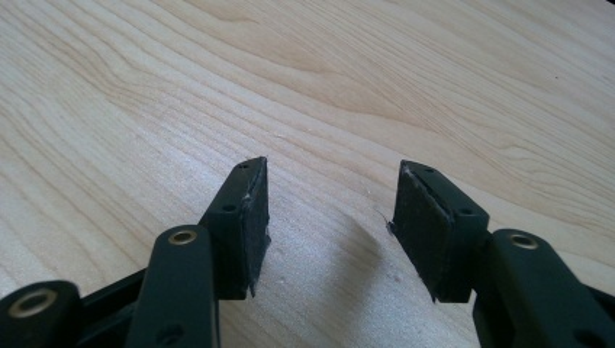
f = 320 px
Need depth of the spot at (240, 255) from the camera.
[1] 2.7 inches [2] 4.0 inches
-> [1] 2.7 inches
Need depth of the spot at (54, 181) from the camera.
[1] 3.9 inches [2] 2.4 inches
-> [1] 3.9 inches
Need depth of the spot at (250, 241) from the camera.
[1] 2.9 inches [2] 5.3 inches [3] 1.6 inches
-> [1] 2.9 inches
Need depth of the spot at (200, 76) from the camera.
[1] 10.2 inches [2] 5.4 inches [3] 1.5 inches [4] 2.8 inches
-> [2] 5.4 inches
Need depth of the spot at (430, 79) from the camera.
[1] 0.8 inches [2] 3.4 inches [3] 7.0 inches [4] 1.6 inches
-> [3] 7.0 inches
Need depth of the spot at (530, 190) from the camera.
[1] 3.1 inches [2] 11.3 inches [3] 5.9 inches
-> [3] 5.9 inches
